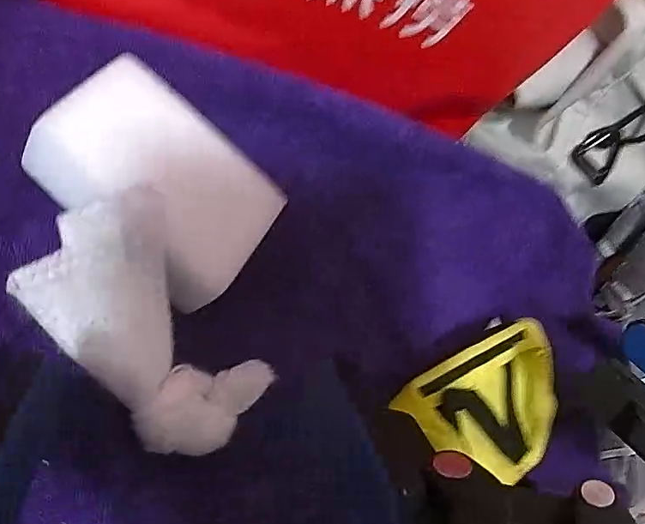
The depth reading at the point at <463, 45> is 8.2 inches.
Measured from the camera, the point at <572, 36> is 8.3 inches away.
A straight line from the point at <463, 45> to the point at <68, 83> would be 6.3 inches long.
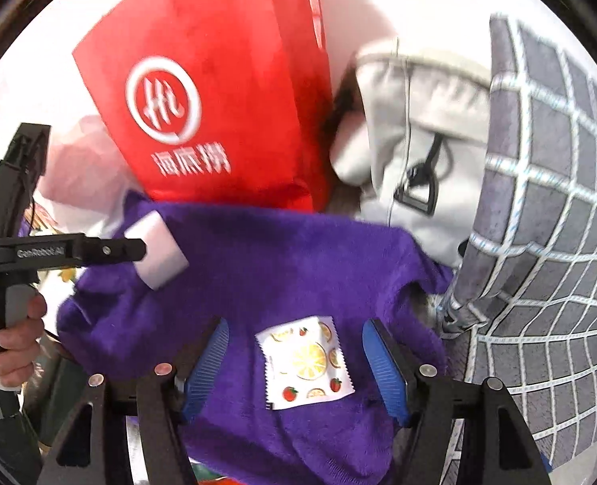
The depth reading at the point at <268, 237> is 9.0 inches.
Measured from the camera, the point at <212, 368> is 3.3 inches away.
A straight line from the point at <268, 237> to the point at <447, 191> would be 6.2 inches long.
